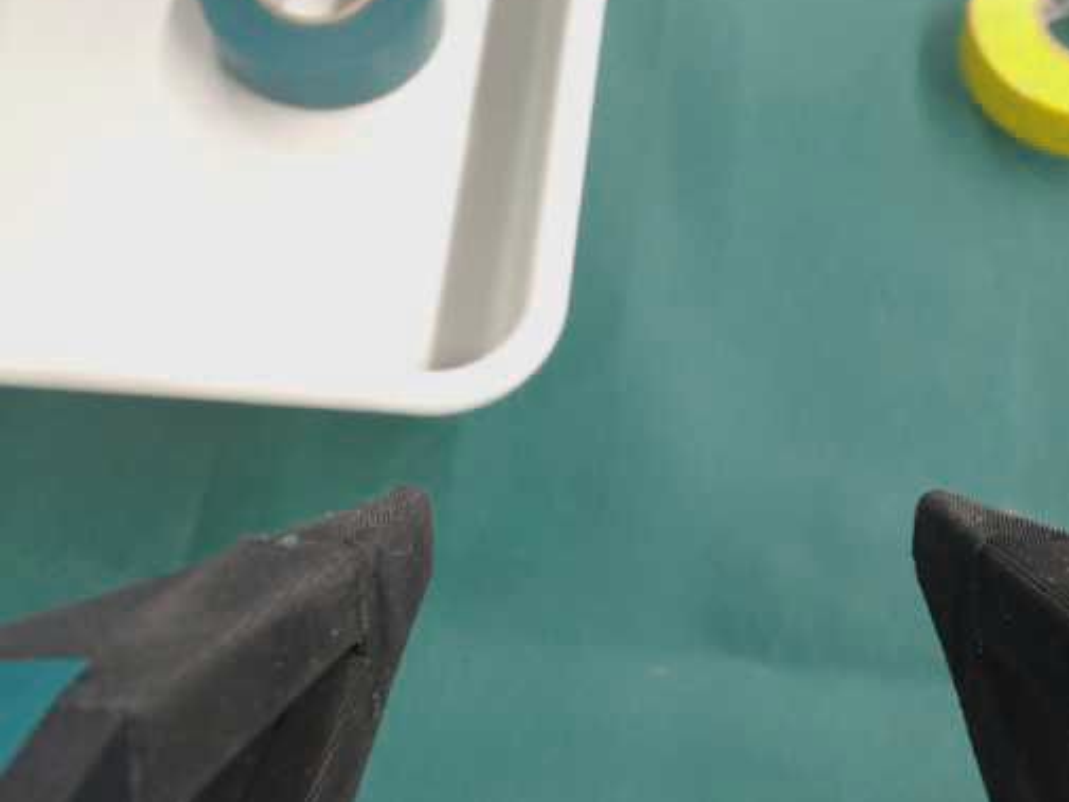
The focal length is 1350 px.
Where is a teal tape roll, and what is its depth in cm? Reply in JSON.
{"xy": [346, 51], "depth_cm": 38.6}
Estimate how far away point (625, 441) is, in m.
0.36
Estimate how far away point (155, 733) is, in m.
0.09
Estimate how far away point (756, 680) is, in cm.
33.8
